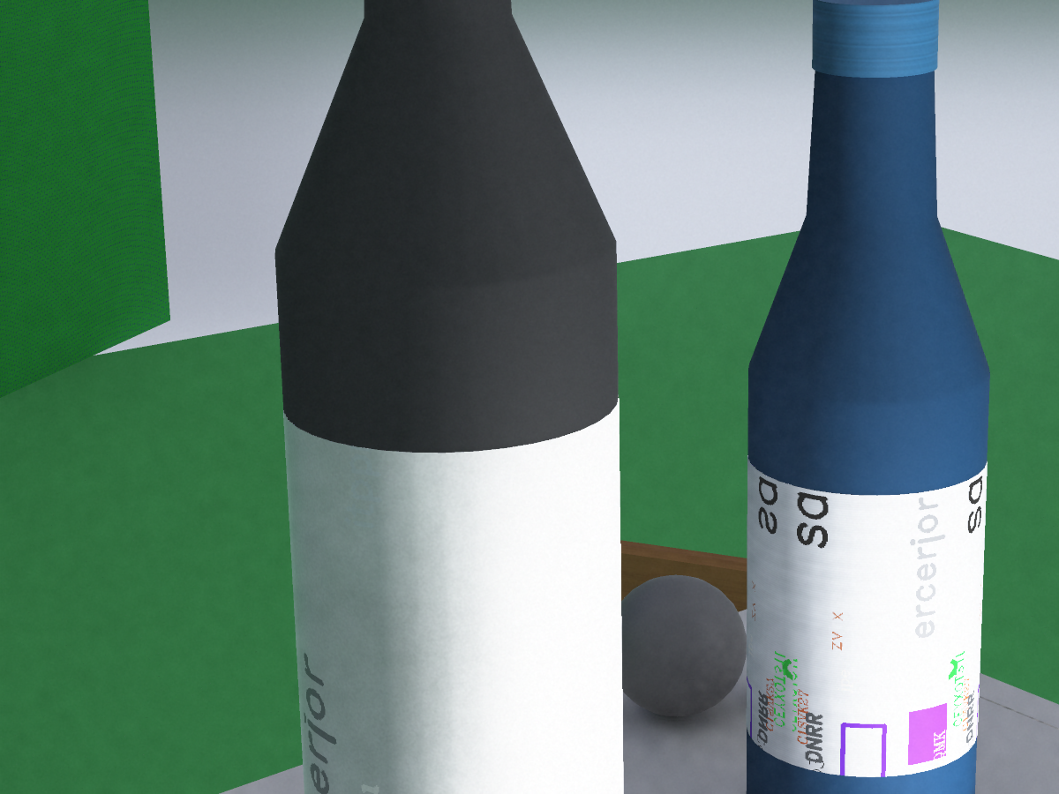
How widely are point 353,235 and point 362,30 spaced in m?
0.046

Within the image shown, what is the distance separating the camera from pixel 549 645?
1.749ft

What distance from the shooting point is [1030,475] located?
481.9cm

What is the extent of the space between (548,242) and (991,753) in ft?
0.897

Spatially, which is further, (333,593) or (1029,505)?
(1029,505)

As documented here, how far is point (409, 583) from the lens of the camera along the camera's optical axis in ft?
1.715

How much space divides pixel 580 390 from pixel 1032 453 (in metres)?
4.543

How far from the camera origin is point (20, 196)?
17.931 ft

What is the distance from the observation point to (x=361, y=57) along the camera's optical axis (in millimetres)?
516

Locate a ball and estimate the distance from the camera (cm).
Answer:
(680, 645), 71.4 cm

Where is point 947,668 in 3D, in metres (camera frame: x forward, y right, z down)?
(0.604, 0.104, 0.068)

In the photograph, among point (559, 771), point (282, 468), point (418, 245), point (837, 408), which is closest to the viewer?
point (418, 245)

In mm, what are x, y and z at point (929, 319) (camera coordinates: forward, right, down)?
(581, 96, -19)

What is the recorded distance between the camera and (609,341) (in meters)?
0.532

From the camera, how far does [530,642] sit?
530 mm

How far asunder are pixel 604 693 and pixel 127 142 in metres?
5.406

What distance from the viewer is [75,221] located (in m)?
5.666

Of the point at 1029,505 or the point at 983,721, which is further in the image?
the point at 1029,505
